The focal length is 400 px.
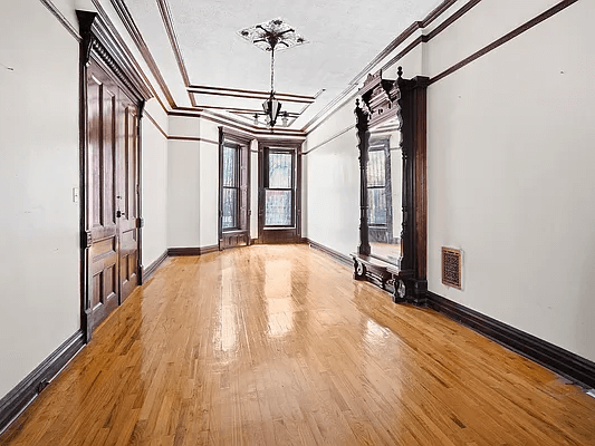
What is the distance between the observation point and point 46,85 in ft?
8.30

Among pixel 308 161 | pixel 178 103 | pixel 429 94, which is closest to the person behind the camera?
pixel 429 94

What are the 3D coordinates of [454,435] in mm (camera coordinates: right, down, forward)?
(742, 1001, 1843)

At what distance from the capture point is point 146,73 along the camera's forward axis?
18.2 ft

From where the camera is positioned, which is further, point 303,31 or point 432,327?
point 303,31

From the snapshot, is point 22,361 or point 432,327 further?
point 432,327

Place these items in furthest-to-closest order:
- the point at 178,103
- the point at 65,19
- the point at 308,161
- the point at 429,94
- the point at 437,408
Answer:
1. the point at 308,161
2. the point at 178,103
3. the point at 429,94
4. the point at 65,19
5. the point at 437,408

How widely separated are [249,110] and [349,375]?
6.87 m

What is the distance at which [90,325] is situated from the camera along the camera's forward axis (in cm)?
327

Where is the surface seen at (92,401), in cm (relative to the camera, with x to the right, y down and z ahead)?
(-113, 99, 222)

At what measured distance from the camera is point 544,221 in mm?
2698

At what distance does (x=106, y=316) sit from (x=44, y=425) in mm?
1932

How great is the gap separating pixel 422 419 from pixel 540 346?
50.4 inches

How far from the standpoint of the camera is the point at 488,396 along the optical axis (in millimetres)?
2214

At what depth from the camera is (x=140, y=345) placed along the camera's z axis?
10.2ft

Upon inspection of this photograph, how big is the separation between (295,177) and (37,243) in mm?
8277

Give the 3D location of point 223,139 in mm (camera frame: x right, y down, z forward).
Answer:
(-1647, -1865, 8937)

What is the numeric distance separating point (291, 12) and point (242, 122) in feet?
17.3

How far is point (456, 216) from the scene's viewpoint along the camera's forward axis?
378 cm

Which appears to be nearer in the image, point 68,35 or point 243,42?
point 68,35

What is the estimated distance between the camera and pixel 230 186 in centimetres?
936

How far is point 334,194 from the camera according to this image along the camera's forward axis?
7837 millimetres

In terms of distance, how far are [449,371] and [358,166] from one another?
4.26 metres
